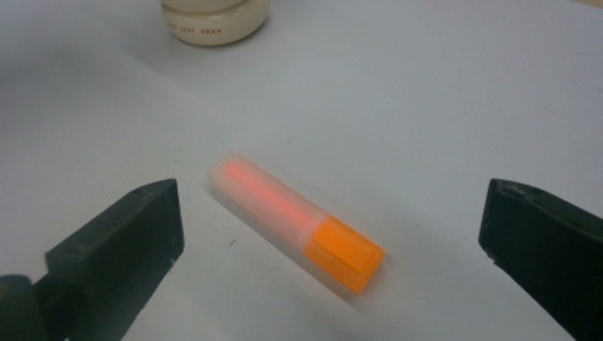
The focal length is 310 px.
What's the distance to the surface at x=509, y=324 from the camera position?
around 14.9 cm
depth from camera for the surface at x=322, y=235
around 16.0 cm
What is the distance between the surface at x=445, y=122 and the surface at x=509, y=324, measured point to point?
around 13.2 cm
Report the point-to-point distance between the surface at x=477, y=110 and the surface at x=71, y=320.
around 25.4 cm
Find the distance between the surface at x=71, y=320 and the camera.
around 5.5 cm
how far is the surface at x=214, y=202 from the surface at x=413, y=105 in real life
around 16.1 cm
What's the camera's distance to the surface at x=214, y=202?
around 19.5 cm
How far back from the lens is the surface at x=445, y=122?
around 22.3 cm
